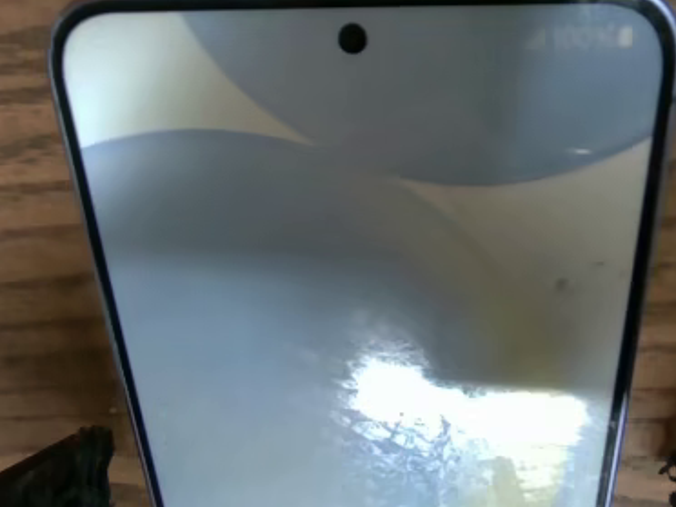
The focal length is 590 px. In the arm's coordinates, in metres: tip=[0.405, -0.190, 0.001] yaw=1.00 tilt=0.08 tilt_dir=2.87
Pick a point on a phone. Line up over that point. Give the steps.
Phone: at (369, 153)
Going straight down, the gripper lands at: (395, 469)
Error right in the image ≈ -0.003 m
Error up in the image ≈ 0.051 m
Image right, in the arm's axes = (cos(yaw), sin(yaw)) = (cos(1.00), sin(1.00)) = (0.540, 0.841)
Image up, in the arm's axes = (-sin(yaw), cos(yaw)) = (-0.841, 0.540)
Move = error right × image right + error up × image up = -0.003 × (0.540, 0.841) + 0.051 × (-0.841, 0.540) = (-0.045, 0.025) m
Target = tip + move = (0.405, -0.190) + (-0.045, 0.025) = (0.360, -0.165) m
Distance to move = √((-0.045)² + 0.025²) = 0.051 m
Lined up before moving (within 0.02 m)? 0.051 ≥ 0.02, so no
